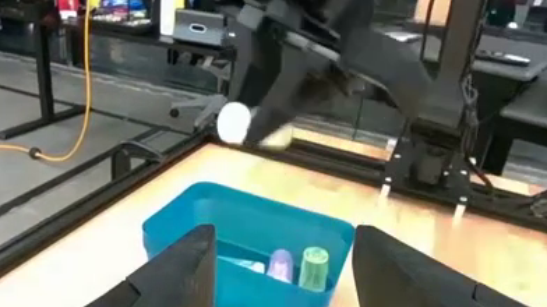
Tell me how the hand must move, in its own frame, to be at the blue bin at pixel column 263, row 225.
0.4 in to the right / 6.8 in down / 14.1 in forward
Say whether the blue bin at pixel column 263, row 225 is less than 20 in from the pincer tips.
yes
